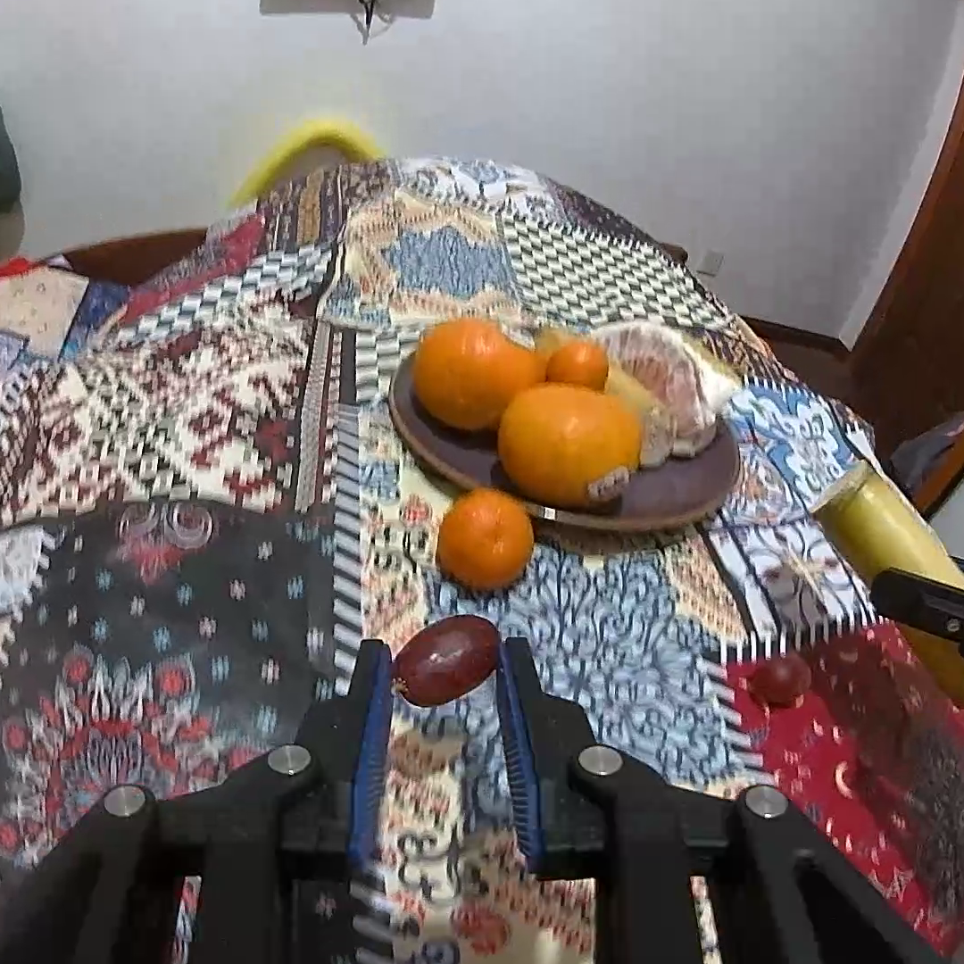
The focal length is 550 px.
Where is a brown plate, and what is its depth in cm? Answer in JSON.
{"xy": [677, 486], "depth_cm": 26.4}
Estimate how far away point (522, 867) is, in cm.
13.7
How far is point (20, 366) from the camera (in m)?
0.574
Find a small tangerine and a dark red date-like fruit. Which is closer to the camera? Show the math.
Small tangerine: pixel (485, 537), depth: about 20.3 cm
Dark red date-like fruit: pixel (446, 660), depth: about 12.1 cm
Comparison: 12.1 < 20.3
Answer: dark red date-like fruit
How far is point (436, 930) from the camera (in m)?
0.119
